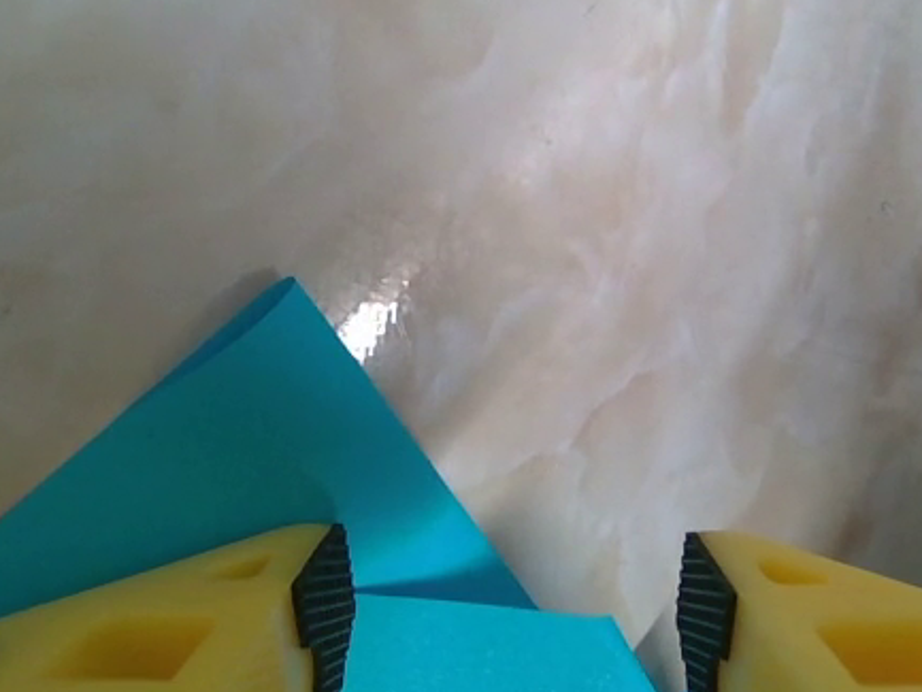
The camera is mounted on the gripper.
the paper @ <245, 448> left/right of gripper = left
